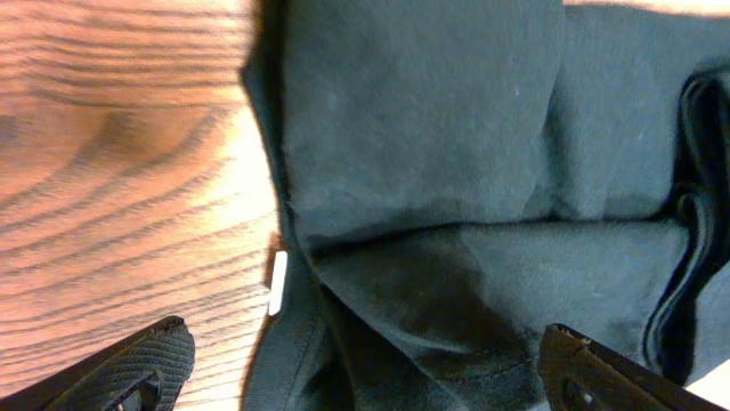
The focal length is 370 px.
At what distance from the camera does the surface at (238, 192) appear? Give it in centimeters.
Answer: 13.9
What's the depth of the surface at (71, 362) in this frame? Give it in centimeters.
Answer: 14.0
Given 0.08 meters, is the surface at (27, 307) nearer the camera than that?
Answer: no
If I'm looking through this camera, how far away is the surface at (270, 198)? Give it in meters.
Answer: 0.143
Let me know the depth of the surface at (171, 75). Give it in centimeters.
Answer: 12.2
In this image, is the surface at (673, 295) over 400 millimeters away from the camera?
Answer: no
